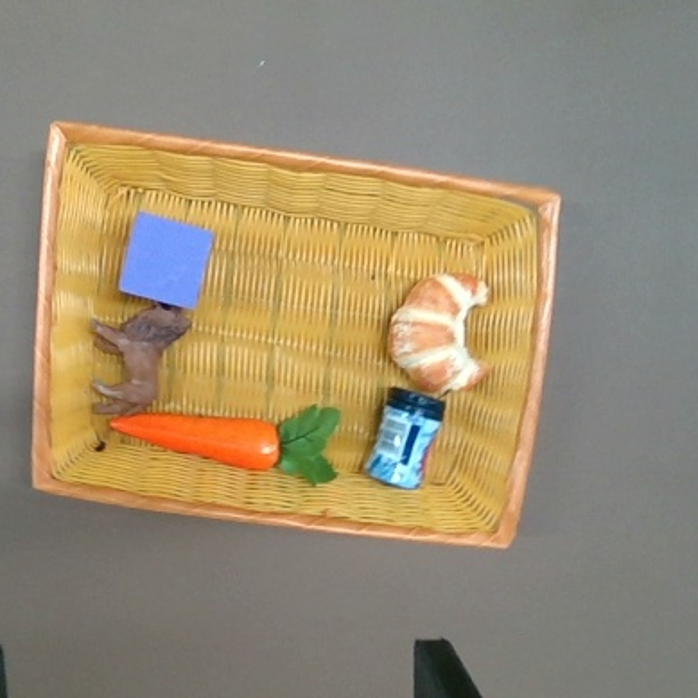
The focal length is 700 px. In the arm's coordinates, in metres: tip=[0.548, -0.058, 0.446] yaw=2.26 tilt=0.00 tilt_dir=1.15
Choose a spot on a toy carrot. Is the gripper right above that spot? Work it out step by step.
Toy carrot: pixel (244, 442)
Going straight down, the gripper lands at: (240, 406)
Error right in the image: about 0.004 m
Error up in the image: about -0.025 m
Image right, in the arm's axes = (cos(yaw), sin(yaw)) = (cos(2.26), sin(2.26)) = (-0.636, 0.772)
Image up, in the arm's axes = (-sin(yaw), cos(yaw)) = (-0.772, -0.636)
Move = error right * image right + error up * image up = 0.004 * (-0.636, 0.772) + (-0.025) * (-0.772, -0.636) = (0.017, 0.019) m
New position = tip + move = (0.548, -0.058) + (0.017, 0.019) = (0.565, -0.039) m
Distance to move = sqrt(0.017^2 + 0.019^2) = 0.025 m
Lined up (within 0.02 m)? 0.025 >= 0.02, so no
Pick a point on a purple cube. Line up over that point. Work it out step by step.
Purple cube: pixel (169, 252)
Going straight down, the gripper lands at: (240, 406)
Error right in the image: about -0.051 m
Error up in the image: about 0.127 m
Image right, in the arm's axes = (cos(yaw), sin(yaw)) = (cos(2.26), sin(2.26)) = (-0.636, 0.772)
Image up, in the arm's axes = (-sin(yaw), cos(yaw)) = (-0.772, -0.636)
Move = error right * image right + error up * image up = -0.051 * (-0.636, 0.772) + 0.127 * (-0.772, -0.636) = (-0.066, -0.120) m
New position = tip + move = (0.548, -0.058) + (-0.066, -0.120) = (0.482, -0.178) m
Distance to move = sqrt((-0.066)^2 + (-0.120)^2) = 0.137 m
Lined up to begin with (within 0.02 m)? 0.137 >= 0.02, so no
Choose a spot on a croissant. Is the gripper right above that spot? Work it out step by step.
Croissant: pixel (427, 325)
Going straight down, the gripper lands at: (240, 406)
Error right in the image: about 0.151 m
Error up in the image: about 0.070 m
Image right, in the arm's axes = (cos(yaw), sin(yaw)) = (cos(2.26), sin(2.26)) = (-0.636, 0.772)
Image up, in the arm's axes = (-sin(yaw), cos(yaw)) = (-0.772, -0.636)
Move = error right * image right + error up * image up = 0.151 * (-0.636, 0.772) + 0.070 * (-0.772, -0.636) = (-0.150, 0.072) m
New position = tip + move = (0.548, -0.058) + (-0.150, 0.072) = (0.398, 0.014) m
Distance to move = sqrt((-0.150)^2 + 0.072^2) = 0.166 m
Lined up (within 0.02 m)? 0.166 >= 0.02, so no
